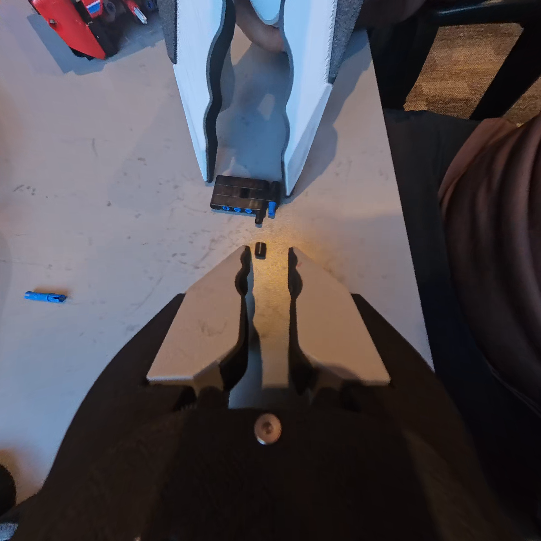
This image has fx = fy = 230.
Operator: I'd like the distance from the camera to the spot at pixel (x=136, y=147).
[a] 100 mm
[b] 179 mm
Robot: b
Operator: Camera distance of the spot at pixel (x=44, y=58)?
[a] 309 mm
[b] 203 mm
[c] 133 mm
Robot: b
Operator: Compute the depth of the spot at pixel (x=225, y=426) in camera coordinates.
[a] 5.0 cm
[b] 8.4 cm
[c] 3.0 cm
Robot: a
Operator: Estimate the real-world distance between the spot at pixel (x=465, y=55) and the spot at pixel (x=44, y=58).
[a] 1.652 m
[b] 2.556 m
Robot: a
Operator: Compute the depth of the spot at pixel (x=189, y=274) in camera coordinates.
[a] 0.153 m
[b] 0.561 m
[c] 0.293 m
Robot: a
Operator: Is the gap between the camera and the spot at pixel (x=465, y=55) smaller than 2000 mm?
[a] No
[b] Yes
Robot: b
